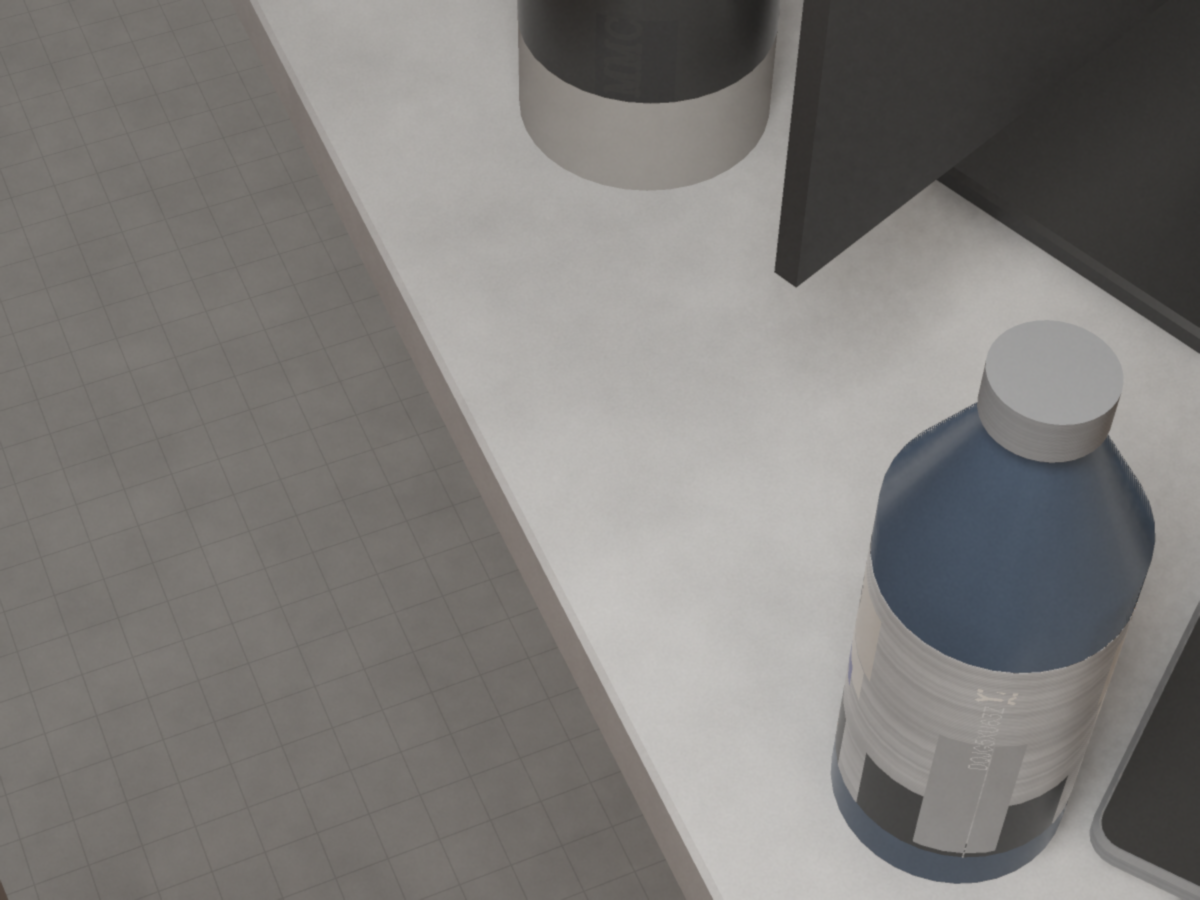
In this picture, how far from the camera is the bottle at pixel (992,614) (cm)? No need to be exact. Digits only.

52

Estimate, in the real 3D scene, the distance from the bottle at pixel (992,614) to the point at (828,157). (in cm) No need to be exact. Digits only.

13

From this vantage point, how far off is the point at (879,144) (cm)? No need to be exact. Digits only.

60

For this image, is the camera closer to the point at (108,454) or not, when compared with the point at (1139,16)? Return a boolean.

false

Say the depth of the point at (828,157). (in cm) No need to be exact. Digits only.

58

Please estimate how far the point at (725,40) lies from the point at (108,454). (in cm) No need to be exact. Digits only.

99

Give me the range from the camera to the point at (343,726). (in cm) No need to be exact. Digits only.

150

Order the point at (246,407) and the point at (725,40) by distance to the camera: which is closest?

point at (725,40)

